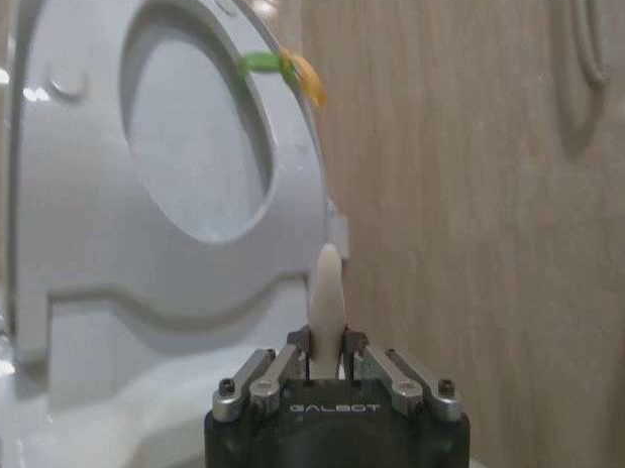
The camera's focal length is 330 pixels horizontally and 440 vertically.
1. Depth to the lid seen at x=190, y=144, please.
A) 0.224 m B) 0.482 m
B
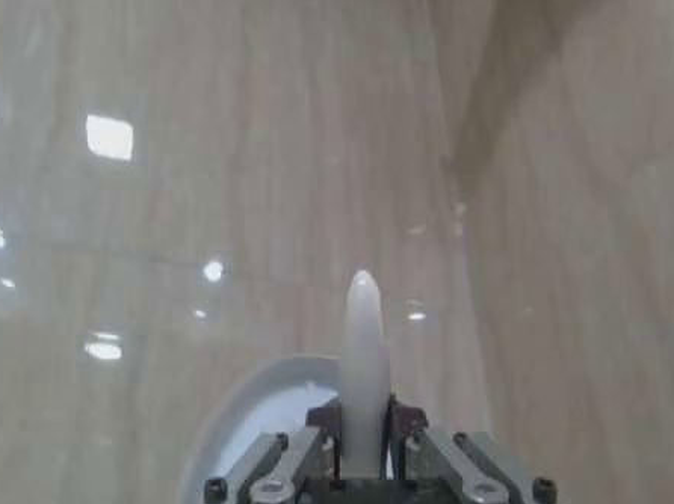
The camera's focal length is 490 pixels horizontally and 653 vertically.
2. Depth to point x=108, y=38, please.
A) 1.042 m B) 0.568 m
A
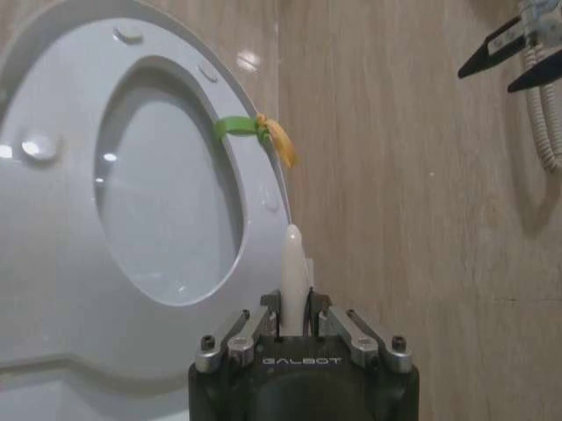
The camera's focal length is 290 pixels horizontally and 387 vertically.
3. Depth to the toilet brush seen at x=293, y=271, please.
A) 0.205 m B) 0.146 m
A
